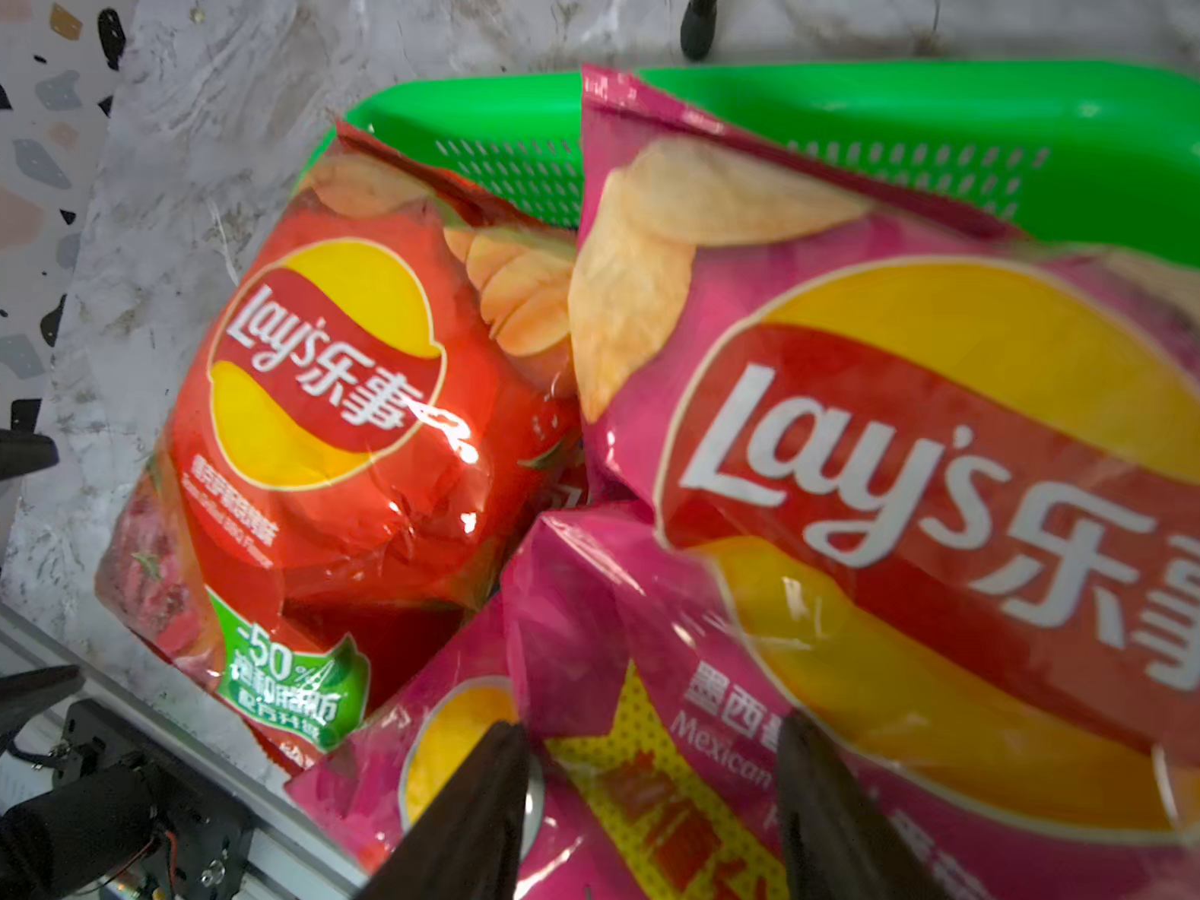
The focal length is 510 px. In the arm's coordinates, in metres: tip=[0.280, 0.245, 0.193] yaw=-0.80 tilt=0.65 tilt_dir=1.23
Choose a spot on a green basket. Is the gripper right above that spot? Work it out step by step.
Green basket: at (1102, 153)
Spot straight below the gripper: (655, 745)
Gap right in the picture ≈ 0.113 m
Gap up in the picture ≈ 0.142 m
Picture right, in the arm's axes = (cos(yaw), sin(yaw)) = (cos(-0.80), sin(-0.80)) = (0.697, -0.717)
Picture up, in the arm's axes = (-sin(yaw), cos(yaw)) = (0.717, 0.697)
Move = gap right * picture right + gap up * picture up = 0.113 * (0.697, -0.717) + 0.142 * (0.717, 0.697) = (0.181, 0.018) m
Target = tip + move = (0.280, 0.245) + (0.181, 0.018) = (0.461, 0.263) m
Length of the move = sqrt(0.181^2 + 0.018^2) = 0.182 m
Lined up (within 0.02 m)? 0.182 >= 0.02, so no
